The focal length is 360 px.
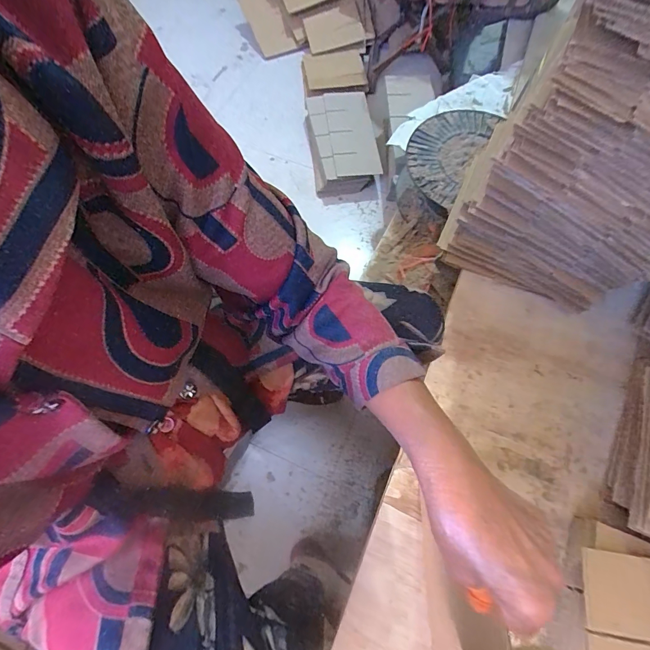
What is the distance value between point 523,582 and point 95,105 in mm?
324

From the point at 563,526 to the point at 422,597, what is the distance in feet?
0.648

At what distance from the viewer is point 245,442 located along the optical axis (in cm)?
79.1

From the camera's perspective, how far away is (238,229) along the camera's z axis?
246 millimetres

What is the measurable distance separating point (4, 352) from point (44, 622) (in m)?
0.334

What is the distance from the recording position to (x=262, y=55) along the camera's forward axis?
1223 millimetres

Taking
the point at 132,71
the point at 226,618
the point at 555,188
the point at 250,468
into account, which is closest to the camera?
the point at 132,71

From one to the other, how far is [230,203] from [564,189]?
0.370 metres

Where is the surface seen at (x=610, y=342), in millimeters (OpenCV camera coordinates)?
(429, 27, 541)

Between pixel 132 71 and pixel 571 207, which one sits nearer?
pixel 132 71

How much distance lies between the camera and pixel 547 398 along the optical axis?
1.658 ft

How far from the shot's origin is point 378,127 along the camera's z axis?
45.33 inches

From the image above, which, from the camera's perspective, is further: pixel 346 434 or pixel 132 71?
pixel 346 434

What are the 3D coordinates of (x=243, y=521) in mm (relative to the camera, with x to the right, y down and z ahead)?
(-165, 398, 728)

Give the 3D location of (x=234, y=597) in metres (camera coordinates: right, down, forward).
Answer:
(-0.095, 0.286, 0.377)

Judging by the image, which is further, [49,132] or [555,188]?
[555,188]

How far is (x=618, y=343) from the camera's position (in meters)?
0.536

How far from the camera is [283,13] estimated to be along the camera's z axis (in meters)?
1.183

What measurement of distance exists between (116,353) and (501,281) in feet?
1.766

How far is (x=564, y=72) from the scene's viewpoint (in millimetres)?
319

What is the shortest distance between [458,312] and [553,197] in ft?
0.641

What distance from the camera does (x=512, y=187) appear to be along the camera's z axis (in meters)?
0.435

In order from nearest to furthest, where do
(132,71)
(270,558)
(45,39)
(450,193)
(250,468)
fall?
(45,39), (132,71), (450,193), (270,558), (250,468)
